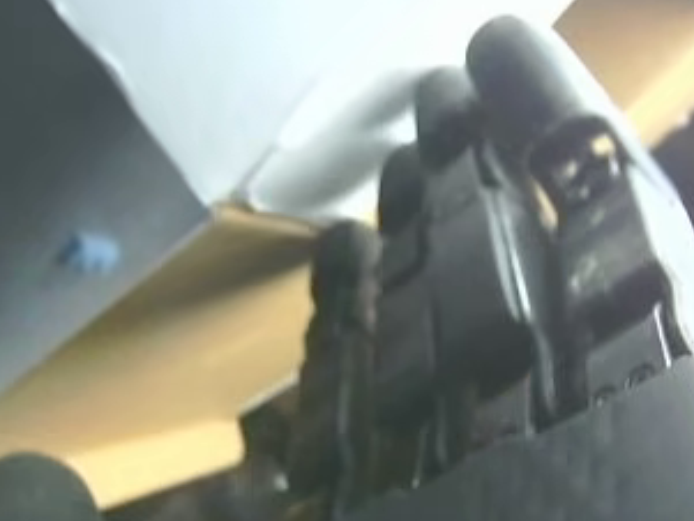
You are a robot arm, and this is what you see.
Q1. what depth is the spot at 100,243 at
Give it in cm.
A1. Roughly 45.2 cm.

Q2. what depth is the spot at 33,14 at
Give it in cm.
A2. Roughly 31.4 cm.

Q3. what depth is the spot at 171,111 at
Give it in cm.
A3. Roughly 16.5 cm.

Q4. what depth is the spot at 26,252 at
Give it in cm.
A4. Roughly 41.9 cm.

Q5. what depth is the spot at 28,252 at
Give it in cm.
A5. Roughly 42.1 cm.

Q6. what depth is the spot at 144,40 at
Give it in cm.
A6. Roughly 17.1 cm.

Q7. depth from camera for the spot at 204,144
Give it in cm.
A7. Roughly 16.0 cm.

